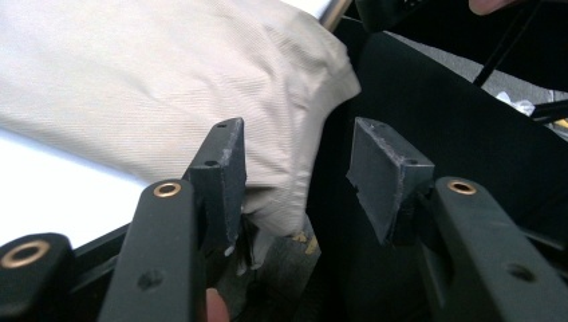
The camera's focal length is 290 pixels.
> Looking at this photo, what's the depth of the spot at column 131, row 63, in cm? Digits only.
16.6
> Distance of the spot at column 11, row 211 from the lens, in cm? Digits only.
11.8
> Quick one: depth of the spot at column 196, row 167, in cm? Digits only.
7.5
> Give me the range from the camera to the spot at column 22, row 219. Use cm. Digits only.
11.7
> How much more remote from the camera is the spot at column 299, row 244 than the spot at column 449, row 215, in cm? Digits only.
70.2
> What is the depth value of the spot at column 78, row 67, in cm? Digits only.
16.0
> What is the Euclidean distance between the spot at column 131, row 63 and the spot at column 196, row 167, in cm? Digits only.
12.5
